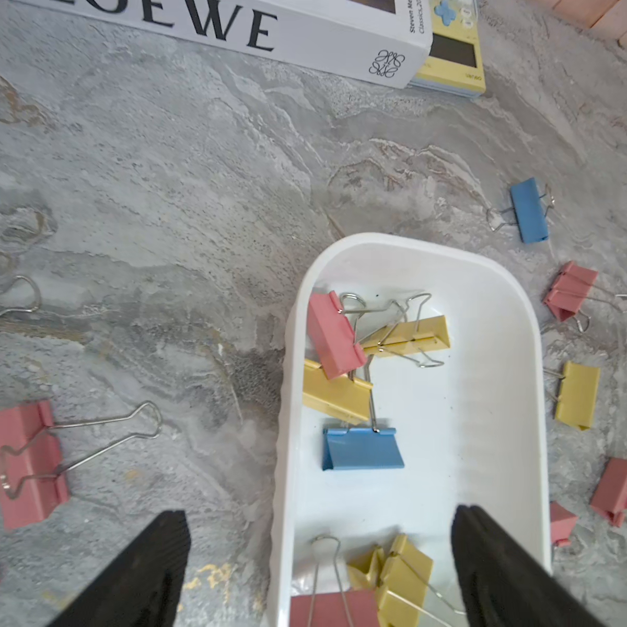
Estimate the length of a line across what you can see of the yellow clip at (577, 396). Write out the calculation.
Real span ≈ 5.0 cm
Opposite edges: (573, 426), (582, 365)
Span in pixels = sqrt((582 - 573)^2 + (426 - 365)^2) = 62 px
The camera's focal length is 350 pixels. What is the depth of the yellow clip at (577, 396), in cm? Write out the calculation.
Depth = focal length * real span / span in pixels = 350 * 5.0 / 62 = 28.2 cm
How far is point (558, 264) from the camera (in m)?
0.329
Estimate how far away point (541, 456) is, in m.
0.208
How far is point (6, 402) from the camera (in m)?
0.180
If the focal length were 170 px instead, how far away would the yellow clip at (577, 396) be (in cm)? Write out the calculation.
Depth = focal length * real span / span in pixels = 170 * 5.0 / 62 = 13.7 cm
